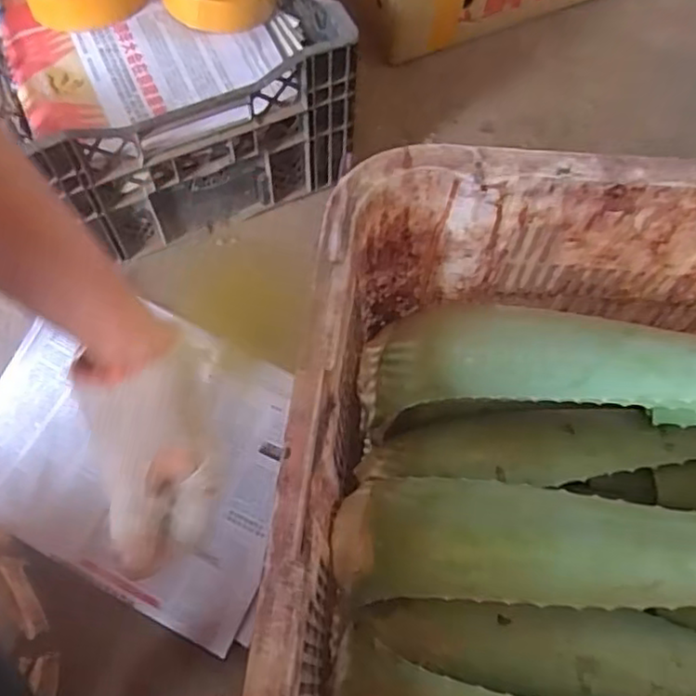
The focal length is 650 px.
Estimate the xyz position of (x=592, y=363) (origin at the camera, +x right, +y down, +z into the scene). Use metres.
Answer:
(0.179, 0.012, 0.510)

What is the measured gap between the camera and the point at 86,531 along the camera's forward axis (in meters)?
0.683

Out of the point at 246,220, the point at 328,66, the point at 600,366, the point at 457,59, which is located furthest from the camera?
the point at 457,59

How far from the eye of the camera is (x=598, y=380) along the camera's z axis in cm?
50.7

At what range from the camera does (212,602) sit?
652mm

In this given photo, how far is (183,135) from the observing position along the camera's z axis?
71.8 centimetres

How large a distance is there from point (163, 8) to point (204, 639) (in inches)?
29.17

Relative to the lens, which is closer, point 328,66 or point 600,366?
point 600,366

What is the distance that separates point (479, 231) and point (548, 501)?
205 millimetres

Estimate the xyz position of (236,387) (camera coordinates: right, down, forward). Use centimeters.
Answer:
(-13.4, 4.8, 76.1)

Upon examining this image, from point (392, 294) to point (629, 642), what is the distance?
317 mm

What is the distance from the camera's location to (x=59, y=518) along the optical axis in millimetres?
690

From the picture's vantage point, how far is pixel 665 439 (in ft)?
1.875

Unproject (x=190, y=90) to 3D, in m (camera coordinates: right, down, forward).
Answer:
(-0.192, -0.309, 0.764)

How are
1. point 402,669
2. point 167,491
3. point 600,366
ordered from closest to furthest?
point 167,491 < point 402,669 < point 600,366

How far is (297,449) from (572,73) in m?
0.921

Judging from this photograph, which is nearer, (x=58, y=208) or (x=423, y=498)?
(x=58, y=208)

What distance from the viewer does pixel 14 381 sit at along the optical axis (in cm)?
75.4

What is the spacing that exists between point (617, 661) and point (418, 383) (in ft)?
0.769

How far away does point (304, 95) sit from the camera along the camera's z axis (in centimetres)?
75.2

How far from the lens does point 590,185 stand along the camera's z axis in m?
0.471

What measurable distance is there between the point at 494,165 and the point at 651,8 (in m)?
0.868

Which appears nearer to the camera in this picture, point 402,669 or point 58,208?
point 58,208
